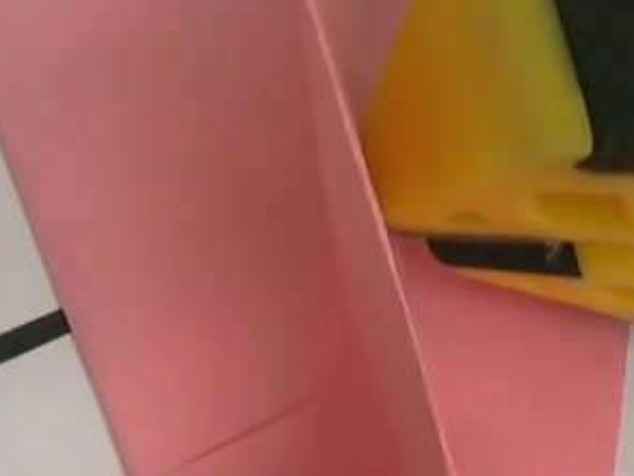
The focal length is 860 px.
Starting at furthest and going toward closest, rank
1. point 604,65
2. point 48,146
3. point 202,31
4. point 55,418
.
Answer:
1. point 202,31
2. point 48,146
3. point 55,418
4. point 604,65

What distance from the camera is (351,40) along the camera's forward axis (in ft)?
0.55

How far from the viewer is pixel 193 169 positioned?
5.67 inches

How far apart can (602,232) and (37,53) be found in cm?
10.0

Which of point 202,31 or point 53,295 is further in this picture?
point 202,31

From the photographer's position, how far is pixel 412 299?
14.1 cm

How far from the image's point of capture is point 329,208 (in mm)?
144

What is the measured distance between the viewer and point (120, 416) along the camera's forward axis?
11.9cm

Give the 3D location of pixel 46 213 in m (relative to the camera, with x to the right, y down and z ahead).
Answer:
(-0.039, -0.003, 0.133)

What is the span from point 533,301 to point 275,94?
0.06m

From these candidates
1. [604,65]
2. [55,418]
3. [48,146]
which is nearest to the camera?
[604,65]

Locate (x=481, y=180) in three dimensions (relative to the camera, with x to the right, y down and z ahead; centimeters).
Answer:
(1.6, -0.6, 8.5)

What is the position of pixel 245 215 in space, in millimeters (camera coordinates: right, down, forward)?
(-11, -3, 142)

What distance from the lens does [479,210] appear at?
0.09 meters

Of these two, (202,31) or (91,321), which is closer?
(91,321)

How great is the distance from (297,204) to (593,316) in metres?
0.06

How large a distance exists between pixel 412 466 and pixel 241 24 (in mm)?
89

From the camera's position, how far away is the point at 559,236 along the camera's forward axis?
0.09 m

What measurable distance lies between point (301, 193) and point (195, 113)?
2.2 cm

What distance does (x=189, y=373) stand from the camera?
12.4 centimetres

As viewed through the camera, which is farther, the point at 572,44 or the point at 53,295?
the point at 53,295

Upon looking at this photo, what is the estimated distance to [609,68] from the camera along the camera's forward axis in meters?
0.07
